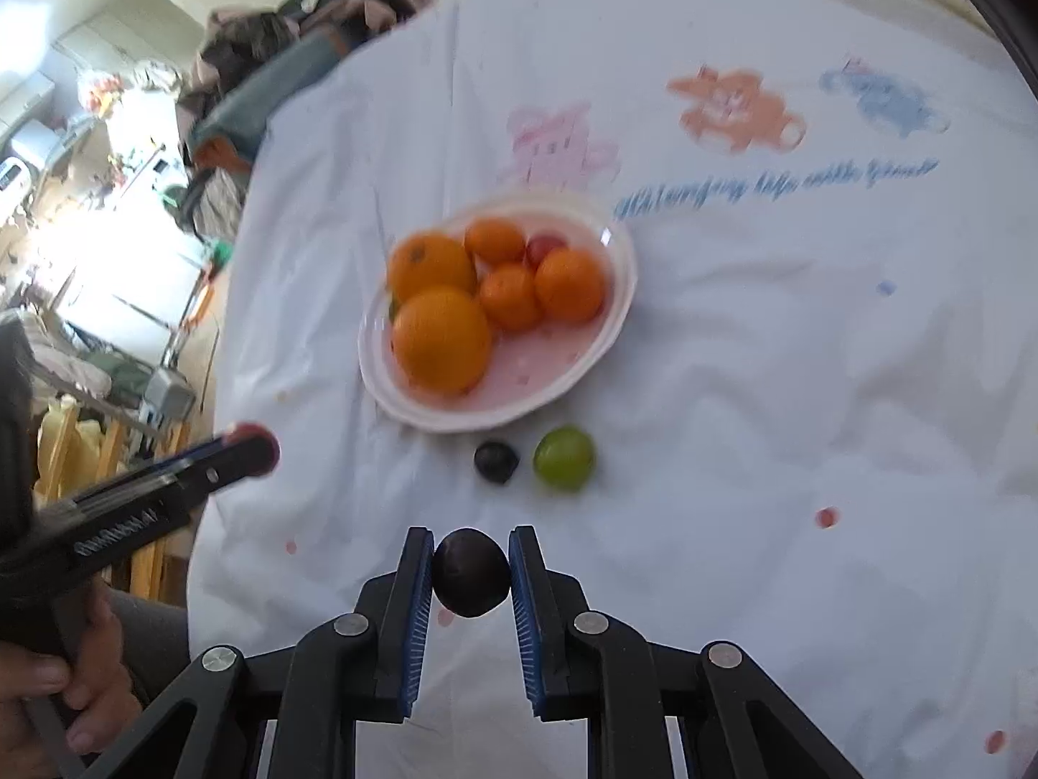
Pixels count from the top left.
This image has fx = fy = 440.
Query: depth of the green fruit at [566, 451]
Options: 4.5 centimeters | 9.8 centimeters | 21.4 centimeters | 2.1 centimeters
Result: 21.4 centimeters
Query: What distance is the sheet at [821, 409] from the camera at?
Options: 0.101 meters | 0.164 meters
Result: 0.164 meters
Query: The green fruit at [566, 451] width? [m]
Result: 0.030 meters.
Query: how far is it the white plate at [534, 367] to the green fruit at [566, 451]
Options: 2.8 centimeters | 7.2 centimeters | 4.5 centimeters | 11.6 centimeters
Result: 7.2 centimeters
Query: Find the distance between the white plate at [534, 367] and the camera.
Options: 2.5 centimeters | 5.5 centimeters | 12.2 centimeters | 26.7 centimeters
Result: 26.7 centimeters
